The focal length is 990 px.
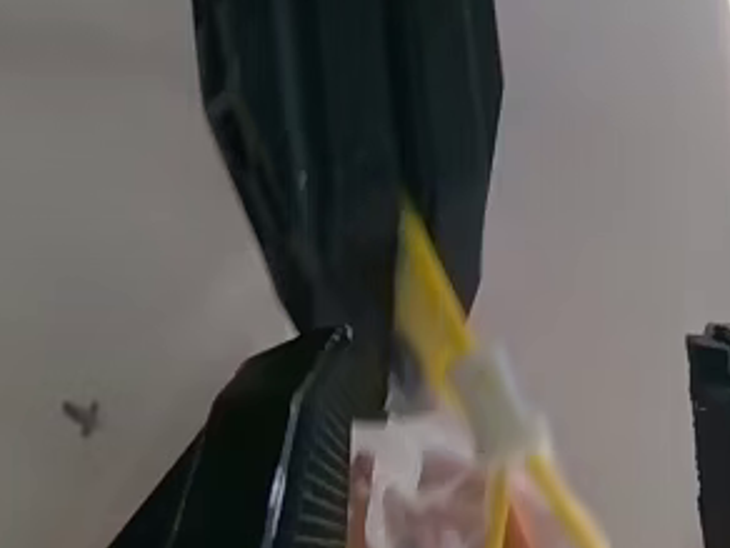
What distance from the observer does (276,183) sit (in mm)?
112

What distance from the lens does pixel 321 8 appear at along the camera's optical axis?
0.385ft

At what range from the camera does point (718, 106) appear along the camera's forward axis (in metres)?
0.369

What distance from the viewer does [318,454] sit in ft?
0.250

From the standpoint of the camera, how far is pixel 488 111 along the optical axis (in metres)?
0.124

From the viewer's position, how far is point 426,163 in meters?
0.120

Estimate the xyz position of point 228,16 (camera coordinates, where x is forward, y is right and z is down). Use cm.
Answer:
(11.3, -1.5, -3.0)

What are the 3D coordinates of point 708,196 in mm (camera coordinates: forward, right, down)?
(353, 127, -28)

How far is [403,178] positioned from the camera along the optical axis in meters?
0.121

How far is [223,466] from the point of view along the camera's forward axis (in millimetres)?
71

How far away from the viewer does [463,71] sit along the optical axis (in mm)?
122
